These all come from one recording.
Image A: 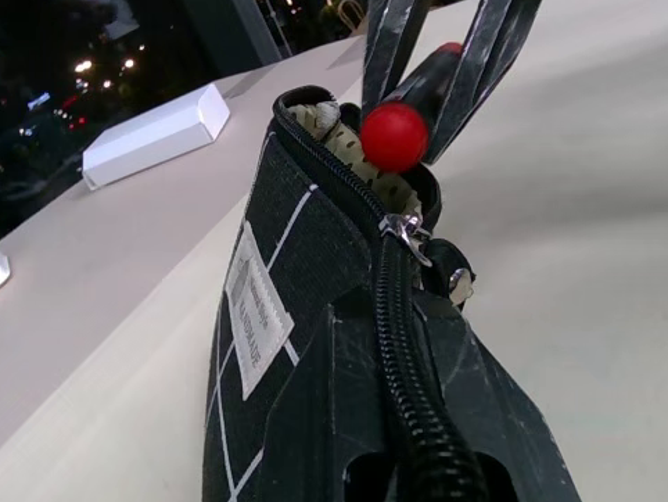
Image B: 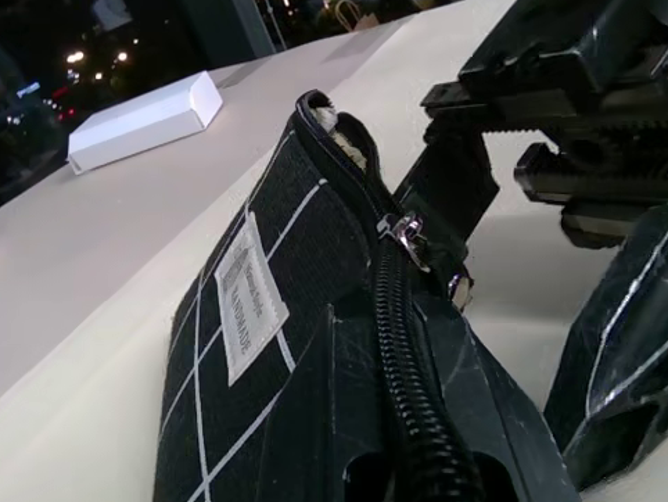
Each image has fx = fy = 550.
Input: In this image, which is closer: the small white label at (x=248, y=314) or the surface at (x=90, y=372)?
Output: small white label at (x=248, y=314)
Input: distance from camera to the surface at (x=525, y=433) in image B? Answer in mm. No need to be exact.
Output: 64
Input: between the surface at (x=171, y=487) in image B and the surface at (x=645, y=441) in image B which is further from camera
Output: surface at (x=171, y=487) in image B
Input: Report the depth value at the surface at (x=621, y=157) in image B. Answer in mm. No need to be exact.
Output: 125
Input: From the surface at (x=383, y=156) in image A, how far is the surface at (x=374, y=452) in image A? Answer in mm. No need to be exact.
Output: 95
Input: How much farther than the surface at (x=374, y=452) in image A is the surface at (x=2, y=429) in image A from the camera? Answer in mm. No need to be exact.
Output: 219
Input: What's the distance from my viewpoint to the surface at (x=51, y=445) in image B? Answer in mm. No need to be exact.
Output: 218
